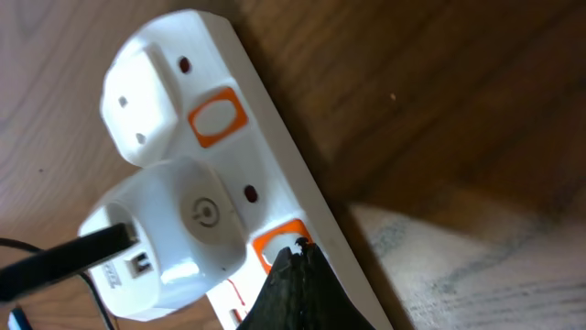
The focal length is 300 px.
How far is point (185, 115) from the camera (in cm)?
11.9
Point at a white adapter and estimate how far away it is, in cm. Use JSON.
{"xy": [171, 201], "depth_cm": 9.0}
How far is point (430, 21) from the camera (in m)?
0.093
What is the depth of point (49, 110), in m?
0.238
